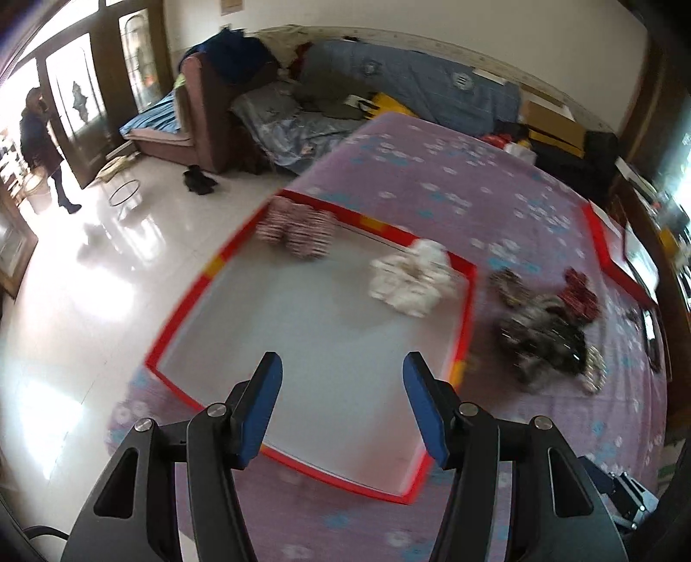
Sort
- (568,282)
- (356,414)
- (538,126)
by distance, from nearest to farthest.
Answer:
(356,414)
(568,282)
(538,126)

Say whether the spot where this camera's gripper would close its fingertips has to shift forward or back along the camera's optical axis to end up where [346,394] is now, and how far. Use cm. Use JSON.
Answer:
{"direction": "forward", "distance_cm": 9.4}

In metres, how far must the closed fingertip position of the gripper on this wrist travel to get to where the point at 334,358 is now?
0.12

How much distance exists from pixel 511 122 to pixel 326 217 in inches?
58.96

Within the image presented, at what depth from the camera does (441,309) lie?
278mm

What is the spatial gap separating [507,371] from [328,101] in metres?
1.68

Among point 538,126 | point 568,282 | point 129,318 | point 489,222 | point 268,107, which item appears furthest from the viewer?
point 268,107

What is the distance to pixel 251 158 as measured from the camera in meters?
1.56

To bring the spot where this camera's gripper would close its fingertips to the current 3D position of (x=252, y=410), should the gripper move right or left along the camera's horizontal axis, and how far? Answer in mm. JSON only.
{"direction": "left", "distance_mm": 29}

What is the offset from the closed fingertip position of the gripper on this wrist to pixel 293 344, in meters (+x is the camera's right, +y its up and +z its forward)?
(-0.047, -0.018, 0.113)

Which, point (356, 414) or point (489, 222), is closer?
point (356, 414)

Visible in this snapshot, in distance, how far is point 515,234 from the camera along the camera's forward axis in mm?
370

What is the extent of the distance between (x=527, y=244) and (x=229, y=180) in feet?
5.91

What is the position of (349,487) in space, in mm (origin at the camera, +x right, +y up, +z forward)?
(4, -156, 166)

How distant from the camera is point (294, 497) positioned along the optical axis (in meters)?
0.17

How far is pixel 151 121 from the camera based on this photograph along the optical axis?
1.52 meters

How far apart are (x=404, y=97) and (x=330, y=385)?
1.64m

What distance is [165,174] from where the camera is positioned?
1.72 m

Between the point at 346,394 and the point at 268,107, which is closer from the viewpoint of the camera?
the point at 346,394

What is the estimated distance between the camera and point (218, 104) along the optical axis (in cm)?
121.0

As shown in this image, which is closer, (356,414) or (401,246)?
(356,414)

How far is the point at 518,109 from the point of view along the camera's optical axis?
100.2 centimetres

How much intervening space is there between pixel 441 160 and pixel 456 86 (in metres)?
1.19

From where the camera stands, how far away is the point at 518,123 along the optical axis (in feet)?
3.24

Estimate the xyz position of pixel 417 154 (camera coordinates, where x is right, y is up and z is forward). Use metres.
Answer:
(0.147, 0.269, 0.471)

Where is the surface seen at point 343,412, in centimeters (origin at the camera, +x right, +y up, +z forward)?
(-0.1, -10.9, 21.6)

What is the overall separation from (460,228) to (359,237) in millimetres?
163
